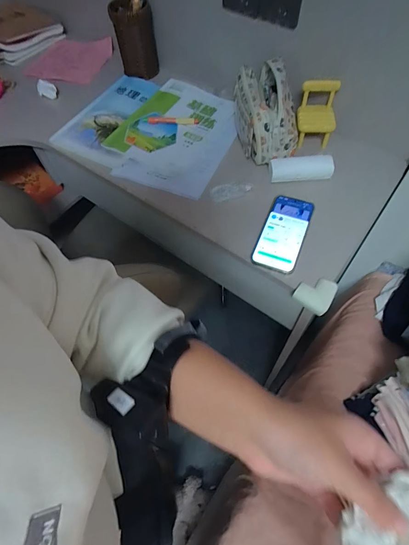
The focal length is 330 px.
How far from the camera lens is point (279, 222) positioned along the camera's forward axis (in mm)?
606

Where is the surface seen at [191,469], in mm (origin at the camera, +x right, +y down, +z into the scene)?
(-42, 655, 1083)

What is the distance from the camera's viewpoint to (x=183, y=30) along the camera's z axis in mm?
771

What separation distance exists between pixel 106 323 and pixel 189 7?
2.397 ft

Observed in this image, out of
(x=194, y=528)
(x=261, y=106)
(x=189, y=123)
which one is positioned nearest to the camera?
(x=261, y=106)

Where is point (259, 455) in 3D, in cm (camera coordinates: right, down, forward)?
(4.1, 13.7, 24.4)

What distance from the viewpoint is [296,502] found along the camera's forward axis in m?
0.649

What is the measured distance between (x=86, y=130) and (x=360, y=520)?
33.00 inches

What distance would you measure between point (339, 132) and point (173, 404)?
718 millimetres

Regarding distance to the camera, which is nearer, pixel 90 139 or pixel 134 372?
pixel 134 372

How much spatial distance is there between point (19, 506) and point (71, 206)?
1070mm

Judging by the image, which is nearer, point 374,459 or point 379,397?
point 374,459

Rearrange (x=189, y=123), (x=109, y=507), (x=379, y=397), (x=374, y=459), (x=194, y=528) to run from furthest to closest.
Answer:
(x=194, y=528), (x=189, y=123), (x=379, y=397), (x=109, y=507), (x=374, y=459)

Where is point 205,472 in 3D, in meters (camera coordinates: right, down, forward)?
(0.002, 0.659, 1.074)

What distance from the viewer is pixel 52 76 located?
90.0 centimetres

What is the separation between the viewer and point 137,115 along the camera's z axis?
0.773m

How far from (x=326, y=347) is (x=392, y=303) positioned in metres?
0.198

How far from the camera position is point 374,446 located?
244 millimetres

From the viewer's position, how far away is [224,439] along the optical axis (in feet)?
0.840

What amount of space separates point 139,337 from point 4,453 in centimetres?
14.2

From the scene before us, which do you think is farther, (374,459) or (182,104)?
(182,104)

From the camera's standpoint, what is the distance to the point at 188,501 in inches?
38.29

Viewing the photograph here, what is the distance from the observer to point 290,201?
0.623 meters
